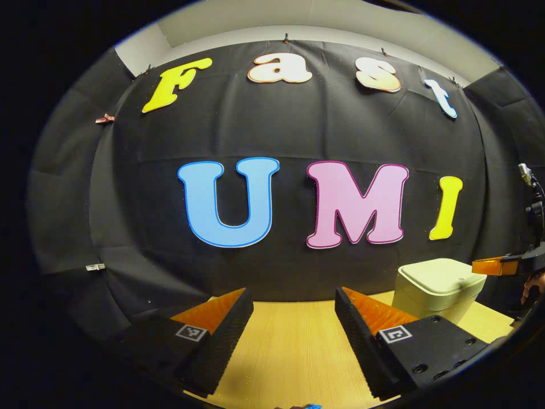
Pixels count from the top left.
What depth does the camera see the spot at pixel (x=367, y=324) at? approx. 7.2 cm
What distance separates the spot at pixel (x=424, y=213) from the camera? approx. 50.2 cm
camera to the spot at pixel (x=354, y=238) distance pls approx. 54.5 cm
Say the depth of the spot at pixel (x=229, y=190). approx. 55.4 cm
Depth reading at the spot at pixel (x=263, y=212)? approx. 55.0 cm
Tell me how far into the scene the spot at pixel (x=401, y=204) sits, measured from the camera. approx. 50.9 cm
100 cm — is the spot at pixel (x=197, y=97) closer than that to the camera? yes
